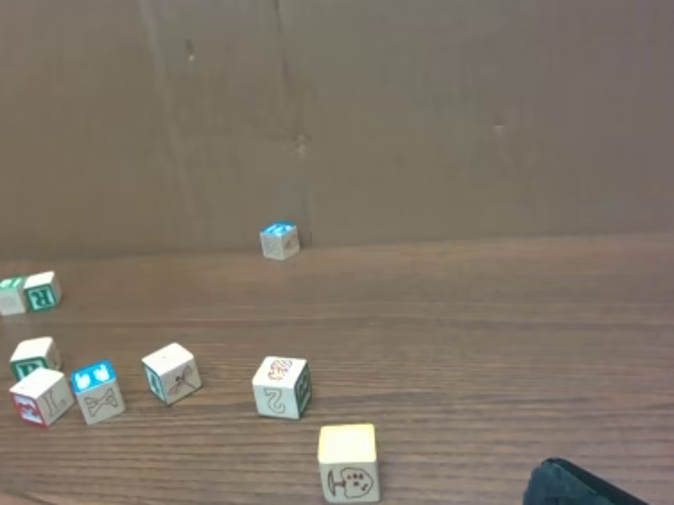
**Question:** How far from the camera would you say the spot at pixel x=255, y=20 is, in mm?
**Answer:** 567 millimeters

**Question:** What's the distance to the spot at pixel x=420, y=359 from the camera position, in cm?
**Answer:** 43.8 centimeters

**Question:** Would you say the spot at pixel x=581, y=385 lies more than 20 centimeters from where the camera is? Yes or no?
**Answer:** Yes

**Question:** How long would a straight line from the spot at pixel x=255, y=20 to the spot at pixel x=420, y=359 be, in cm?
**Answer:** 35.8 centimeters

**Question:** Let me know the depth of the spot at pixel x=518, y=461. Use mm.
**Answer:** 340 millimeters

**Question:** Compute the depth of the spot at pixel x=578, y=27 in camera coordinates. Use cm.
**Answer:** 52.8 centimeters

